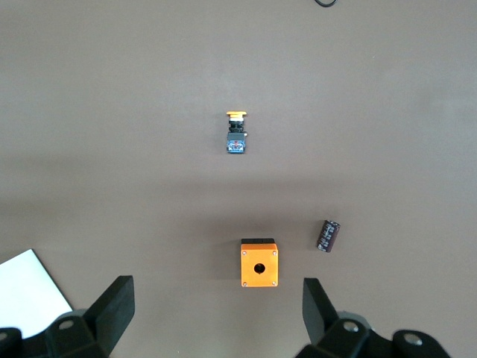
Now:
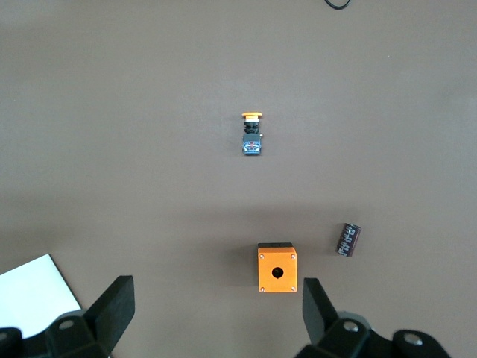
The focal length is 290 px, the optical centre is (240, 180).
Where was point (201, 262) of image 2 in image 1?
[185, 257]
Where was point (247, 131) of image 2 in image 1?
[231, 130]
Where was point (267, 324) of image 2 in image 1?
[249, 314]
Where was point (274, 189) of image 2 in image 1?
[257, 187]
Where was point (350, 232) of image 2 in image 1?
[330, 229]
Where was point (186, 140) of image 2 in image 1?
[170, 137]
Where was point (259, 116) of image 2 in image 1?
[244, 115]
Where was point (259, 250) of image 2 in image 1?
[242, 246]
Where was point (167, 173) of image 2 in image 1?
[151, 170]
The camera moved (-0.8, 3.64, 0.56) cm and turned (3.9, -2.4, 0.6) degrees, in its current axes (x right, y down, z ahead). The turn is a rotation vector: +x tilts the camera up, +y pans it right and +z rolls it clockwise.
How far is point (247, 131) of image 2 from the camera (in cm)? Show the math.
Same point in image 1: (231, 130)
Lens distortion: small
Without the rotation = (231, 130) rotated by (-3.9, 2.4, -0.6) degrees = (243, 150)
Disparity in y = 150 - 131 = 19 px
Pixels from centre = 150 - 180 = -30 px
Depth = (focal length * move down - pixels from centre * move ahead) / disparity = (290 * 3.64 - (-30) * 0.56) / 19 = (1055.6 - (-16.8)) / 19 = 1072.4 / 19 = 56.4 cm
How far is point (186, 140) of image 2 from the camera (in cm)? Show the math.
Same point in image 1: (170, 137)
Lens distortion: small
Without the rotation = (170, 137) rotated by (-3.9, 2.4, -0.6) degrees = (183, 158)
Disparity in y = 158 - 140 = 18 px
Pixels from centre = 158 - 180 = -22 px
Depth = (focal length * move down - pixels from centre * move ahead) / disparity = (290 * 3.64 - (-22) * 0.56) / 18 = (1055.6 - (-12.32)) / 18 = 1067.92 / 18 = 59.3 cm
